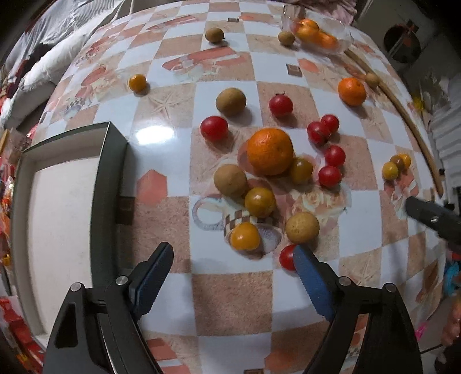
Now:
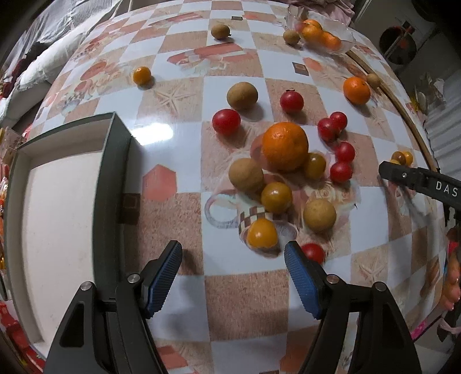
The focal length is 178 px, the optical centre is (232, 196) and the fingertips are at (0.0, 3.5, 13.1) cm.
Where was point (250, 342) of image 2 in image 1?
[235, 339]
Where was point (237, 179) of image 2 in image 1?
[221, 184]
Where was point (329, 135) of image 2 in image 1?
[318, 138]
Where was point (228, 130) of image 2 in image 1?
[215, 136]
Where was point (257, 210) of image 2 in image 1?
[242, 214]
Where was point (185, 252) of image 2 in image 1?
[174, 252]
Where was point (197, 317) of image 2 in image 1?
[185, 312]
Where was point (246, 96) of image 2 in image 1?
[234, 102]
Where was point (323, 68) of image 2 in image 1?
[319, 68]
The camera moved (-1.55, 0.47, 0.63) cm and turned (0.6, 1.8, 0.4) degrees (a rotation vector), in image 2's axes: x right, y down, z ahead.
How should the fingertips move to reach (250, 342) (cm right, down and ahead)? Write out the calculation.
In image 1: (235, 339)
Lens distortion: too large to triangulate
Depth ≈ 11.2 cm
Right of the camera ≈ 1.5 cm
Down from the camera ≈ 12.3 cm
Offset = (right, down, depth) - fingertips = (1.5, 12.3, 11.2) - (0.0, 3.5, 13.1) = (1.5, 8.8, -1.9) cm
If I closed now, would that point be between the fingertips? no
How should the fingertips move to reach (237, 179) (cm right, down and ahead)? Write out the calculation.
In image 1: (221, 184)
Lens distortion: small
With the camera's turn undone = (221, 184) rotated by (-0.6, -1.8, -0.4) degrees = (215, 186)
Parallax in x = 215 - 237 = -22 px
Pixels from centre = 215 - 232 = -17 px
Depth = (focal length × move right - pixels from centre × move ahead) / parallax = (178 × (-1.55) - (-17) × 0.63) / (-22) = (-275.9 - (-10.71)) / (-22) = -265.19 / (-22) = 12.1 cm
Right of the camera = (x - centre x) × depth / focal length = (237 - 232) × 12.1 / 178 = 0.3 cm
Down from the camera = (y - centre y) × depth / focal length = (179 - 196) × 12.1 / 178 = -1.2 cm
Offset = (right, down, depth) - fingertips = (0.3, -1.2, 12.1) - (0.0, 3.5, 13.1) = (0.3, -4.7, -1.0) cm
If I closed now, would that point be between the fingertips? no
